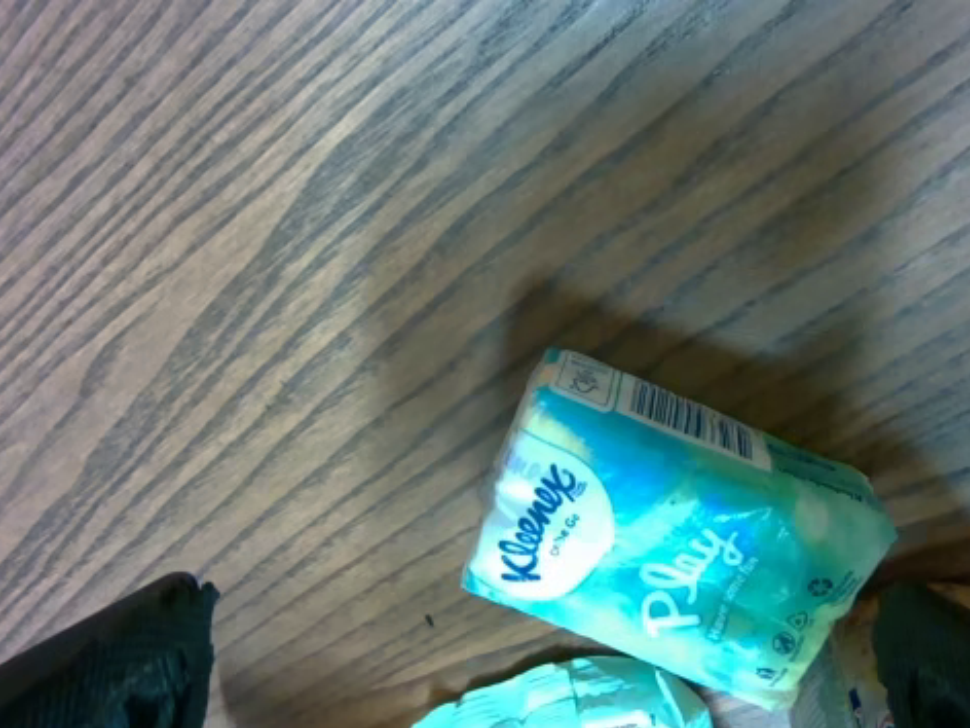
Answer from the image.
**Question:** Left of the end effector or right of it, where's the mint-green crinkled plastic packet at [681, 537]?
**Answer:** For the mint-green crinkled plastic packet at [681, 537], it's right.

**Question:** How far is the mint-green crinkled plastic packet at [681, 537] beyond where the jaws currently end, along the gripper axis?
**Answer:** 0.03 m more.

